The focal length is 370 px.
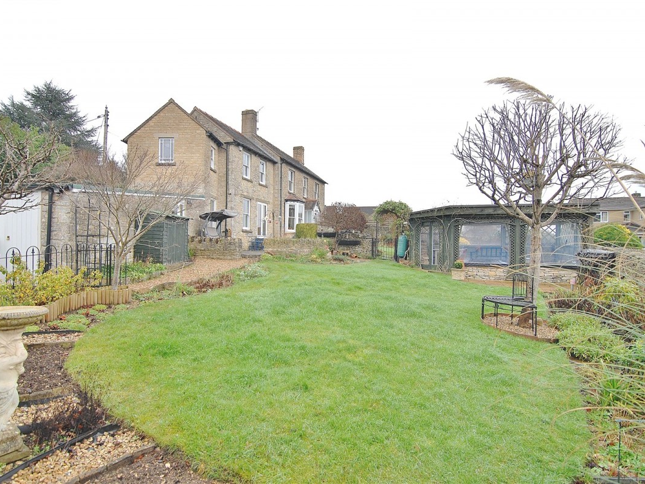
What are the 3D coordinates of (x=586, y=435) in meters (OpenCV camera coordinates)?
(2.47, 1.81, 3.54)

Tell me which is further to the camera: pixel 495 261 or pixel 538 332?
pixel 495 261

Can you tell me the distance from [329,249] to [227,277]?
35.6ft

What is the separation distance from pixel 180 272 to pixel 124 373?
8.97 meters

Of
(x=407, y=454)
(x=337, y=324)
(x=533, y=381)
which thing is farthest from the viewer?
(x=337, y=324)

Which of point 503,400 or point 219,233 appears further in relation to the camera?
point 219,233

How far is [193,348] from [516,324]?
6477 mm

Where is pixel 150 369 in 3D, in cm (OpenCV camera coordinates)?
(-217, 161, 456)

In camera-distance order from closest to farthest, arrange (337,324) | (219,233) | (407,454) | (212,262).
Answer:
1. (407,454)
2. (337,324)
3. (212,262)
4. (219,233)

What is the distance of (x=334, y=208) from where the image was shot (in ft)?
90.7

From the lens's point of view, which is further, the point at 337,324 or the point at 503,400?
the point at 337,324

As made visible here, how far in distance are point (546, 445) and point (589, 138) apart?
7682 mm

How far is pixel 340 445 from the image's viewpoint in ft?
10.5

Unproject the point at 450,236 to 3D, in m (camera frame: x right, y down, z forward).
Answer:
(5.83, -0.26, 17.02)

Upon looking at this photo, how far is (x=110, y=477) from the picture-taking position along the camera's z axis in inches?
108

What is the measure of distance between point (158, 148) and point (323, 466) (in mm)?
18923

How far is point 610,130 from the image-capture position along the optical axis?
881 cm

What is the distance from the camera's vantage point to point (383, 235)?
3001cm

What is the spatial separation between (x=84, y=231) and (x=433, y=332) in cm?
1192

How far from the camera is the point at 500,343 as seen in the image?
20.8 ft

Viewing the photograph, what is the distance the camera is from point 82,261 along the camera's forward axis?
38.4ft

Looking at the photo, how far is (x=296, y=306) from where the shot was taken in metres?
7.79

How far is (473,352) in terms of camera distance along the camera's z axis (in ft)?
18.3
